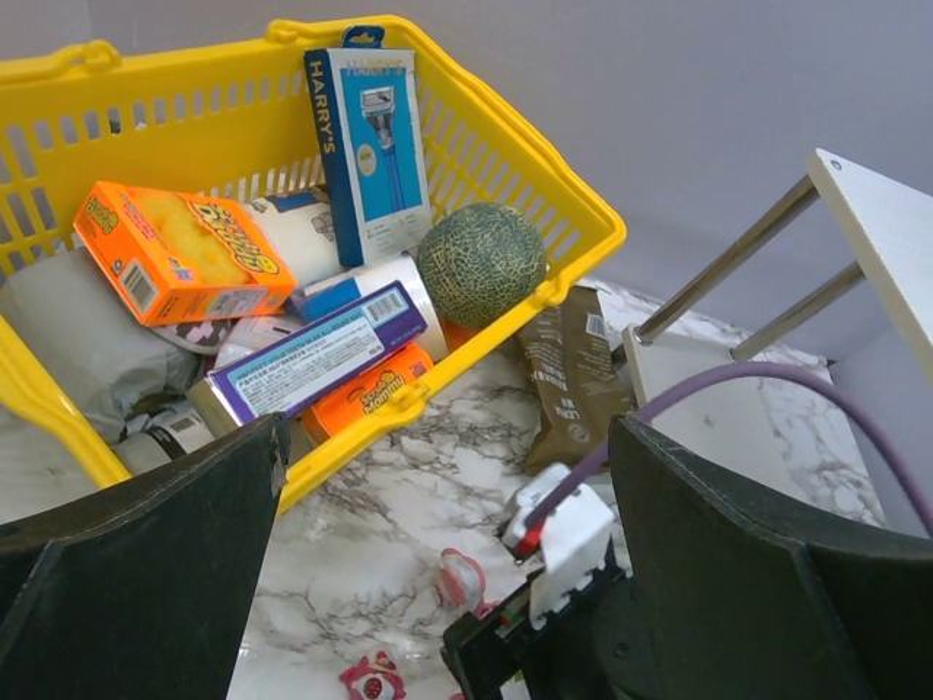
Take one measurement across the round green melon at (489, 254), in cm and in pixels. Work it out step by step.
Real size: about 11.0 cm
Edge pixels: (430, 296), (532, 225)
Size in the image = sqrt((532 - 430)^2 + (296 - 225)^2) = 124 px
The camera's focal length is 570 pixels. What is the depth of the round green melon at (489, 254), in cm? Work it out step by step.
Distance from the camera = focal length * real size / size in the image = 570 * 11.0 / 124 = 50.6 cm
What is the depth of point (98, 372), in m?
0.40
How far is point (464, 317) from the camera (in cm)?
51.4
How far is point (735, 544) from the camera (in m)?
0.08
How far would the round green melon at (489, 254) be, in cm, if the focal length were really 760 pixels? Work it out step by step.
Distance from the camera = focal length * real size / size in the image = 760 * 11.0 / 124 = 67.4 cm
